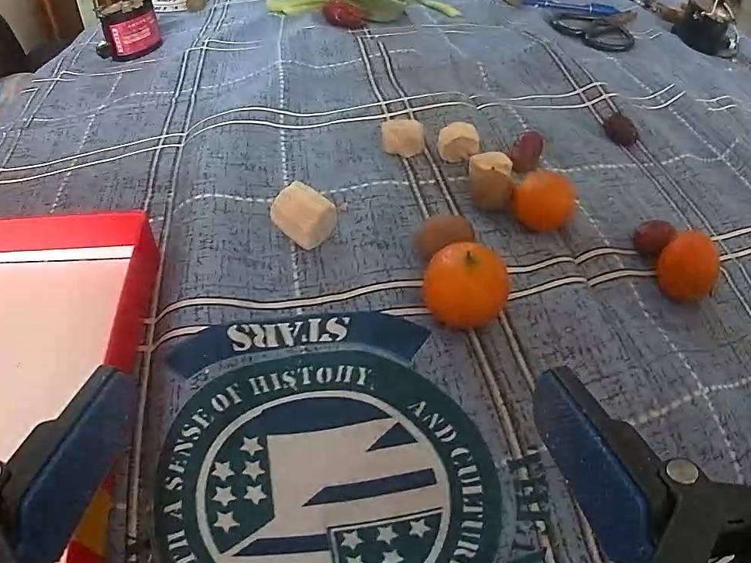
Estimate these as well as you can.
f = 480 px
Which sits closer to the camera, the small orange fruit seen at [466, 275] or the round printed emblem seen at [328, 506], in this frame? The round printed emblem.
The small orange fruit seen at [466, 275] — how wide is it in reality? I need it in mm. 33 mm.
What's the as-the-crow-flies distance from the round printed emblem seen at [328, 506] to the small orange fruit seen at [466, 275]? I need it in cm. 9.6 cm.
